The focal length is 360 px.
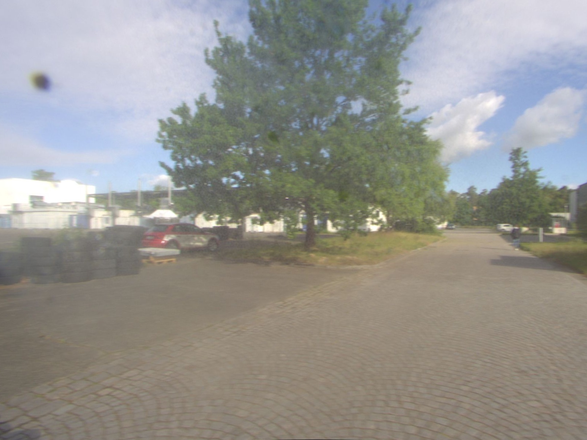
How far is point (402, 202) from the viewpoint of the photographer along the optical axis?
93.2 ft

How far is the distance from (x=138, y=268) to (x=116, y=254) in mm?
706

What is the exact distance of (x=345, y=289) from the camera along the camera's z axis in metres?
8.75

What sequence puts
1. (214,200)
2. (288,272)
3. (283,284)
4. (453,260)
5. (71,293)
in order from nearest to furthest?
(71,293), (283,284), (288,272), (453,260), (214,200)

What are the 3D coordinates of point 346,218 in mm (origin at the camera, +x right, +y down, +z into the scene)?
(1872, -51, 12640)

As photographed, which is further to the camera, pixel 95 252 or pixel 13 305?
pixel 95 252

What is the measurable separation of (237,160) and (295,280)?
4.82 m

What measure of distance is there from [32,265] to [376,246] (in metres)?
14.9

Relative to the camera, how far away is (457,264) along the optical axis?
531 inches

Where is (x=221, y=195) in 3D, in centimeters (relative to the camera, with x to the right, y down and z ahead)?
(-343, -112, 1747)

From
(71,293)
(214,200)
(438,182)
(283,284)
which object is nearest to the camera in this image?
(71,293)

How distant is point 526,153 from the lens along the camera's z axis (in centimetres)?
5767

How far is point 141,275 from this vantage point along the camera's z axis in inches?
411

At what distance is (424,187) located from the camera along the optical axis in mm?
29191

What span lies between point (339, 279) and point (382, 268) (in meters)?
3.42

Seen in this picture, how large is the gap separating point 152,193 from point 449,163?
2193 inches

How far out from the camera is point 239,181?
54.2 feet

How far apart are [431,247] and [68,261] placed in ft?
72.9

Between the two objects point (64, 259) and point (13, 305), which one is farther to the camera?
point (64, 259)

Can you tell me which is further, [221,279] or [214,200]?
[214,200]

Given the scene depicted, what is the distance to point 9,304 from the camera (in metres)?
6.64

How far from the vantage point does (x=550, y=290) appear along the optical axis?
7.95 metres

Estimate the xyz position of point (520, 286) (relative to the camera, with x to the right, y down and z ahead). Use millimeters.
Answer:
(5592, 1571, 8555)
